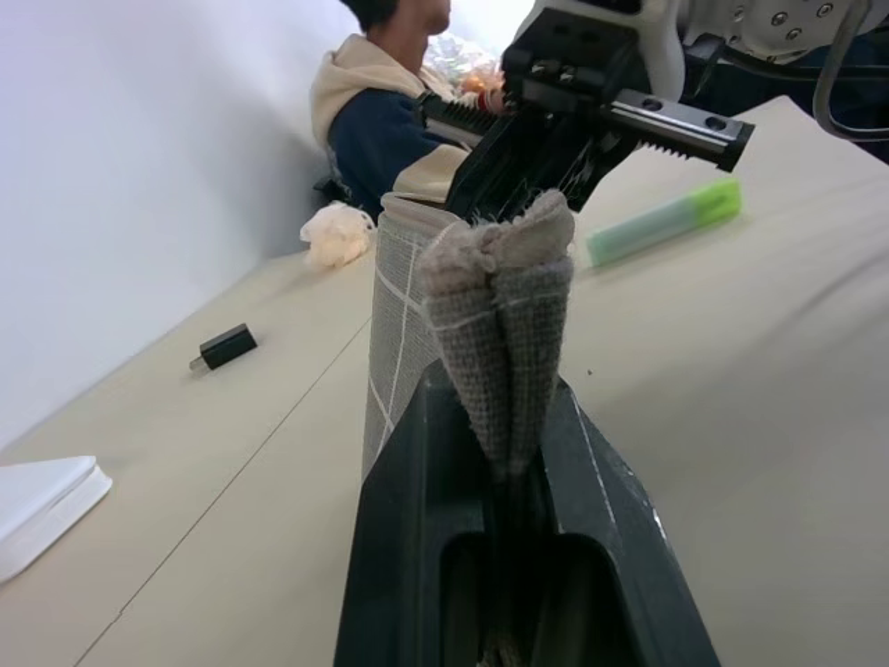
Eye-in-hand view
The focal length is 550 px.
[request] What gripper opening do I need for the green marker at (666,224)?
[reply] 2.5 cm
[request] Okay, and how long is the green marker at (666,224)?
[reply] 11.1 cm
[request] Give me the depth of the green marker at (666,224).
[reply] 38.4 cm
